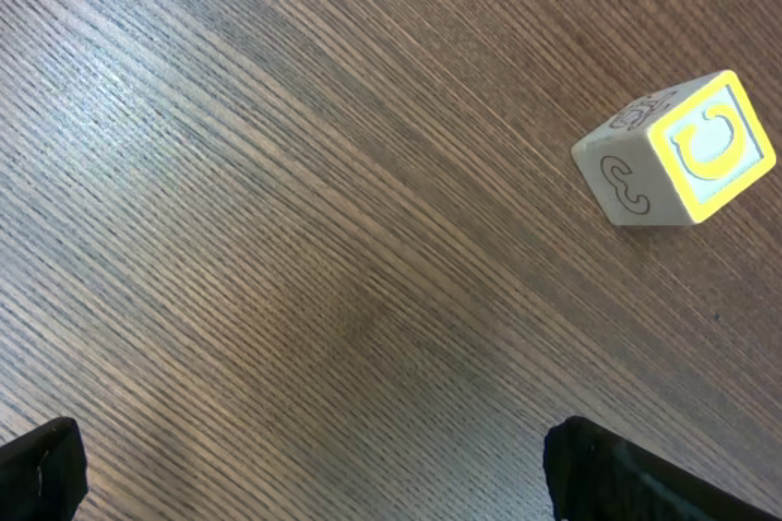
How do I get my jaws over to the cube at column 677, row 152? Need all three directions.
right 9.2 cm / up 4.5 cm / forward 5.5 cm

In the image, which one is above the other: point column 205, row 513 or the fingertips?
the fingertips

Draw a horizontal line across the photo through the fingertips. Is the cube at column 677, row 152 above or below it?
above

